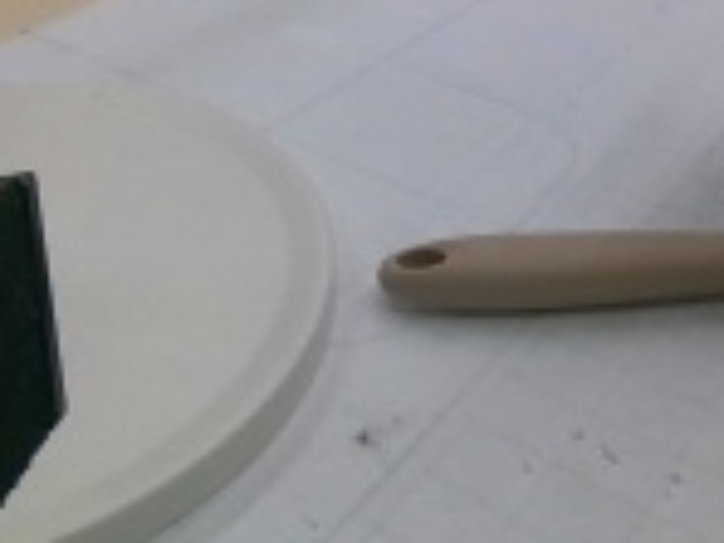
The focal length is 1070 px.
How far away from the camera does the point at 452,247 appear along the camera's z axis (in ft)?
1.001

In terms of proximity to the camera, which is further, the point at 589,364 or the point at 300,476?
the point at 589,364

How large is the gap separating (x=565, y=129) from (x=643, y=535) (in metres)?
0.190

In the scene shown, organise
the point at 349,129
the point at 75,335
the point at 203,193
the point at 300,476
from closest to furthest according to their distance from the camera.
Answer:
the point at 300,476 < the point at 75,335 < the point at 203,193 < the point at 349,129

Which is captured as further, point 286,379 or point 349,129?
point 349,129

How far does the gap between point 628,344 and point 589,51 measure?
0.641 feet

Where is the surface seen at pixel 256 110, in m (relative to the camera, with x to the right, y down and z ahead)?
(-0.039, -0.062, 0.405)

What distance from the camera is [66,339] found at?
282 millimetres

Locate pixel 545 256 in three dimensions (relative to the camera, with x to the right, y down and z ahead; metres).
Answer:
(0.052, -0.004, 0.300)

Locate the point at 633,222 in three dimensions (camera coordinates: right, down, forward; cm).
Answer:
(9.0, -1.6, 34.7)

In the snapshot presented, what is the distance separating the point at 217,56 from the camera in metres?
0.443

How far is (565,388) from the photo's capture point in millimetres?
285

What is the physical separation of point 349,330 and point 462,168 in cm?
9.7

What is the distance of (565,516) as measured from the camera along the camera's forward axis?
25.0cm

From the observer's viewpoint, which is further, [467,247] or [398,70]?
[398,70]

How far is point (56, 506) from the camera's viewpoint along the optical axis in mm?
239

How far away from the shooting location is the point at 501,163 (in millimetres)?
377

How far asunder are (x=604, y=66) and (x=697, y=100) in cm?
4.4

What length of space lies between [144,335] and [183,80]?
0.168 meters

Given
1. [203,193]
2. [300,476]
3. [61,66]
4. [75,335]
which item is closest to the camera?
[300,476]

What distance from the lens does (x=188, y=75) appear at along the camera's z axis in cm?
42.9

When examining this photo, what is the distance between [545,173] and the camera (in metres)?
0.371

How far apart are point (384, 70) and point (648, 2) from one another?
151 mm
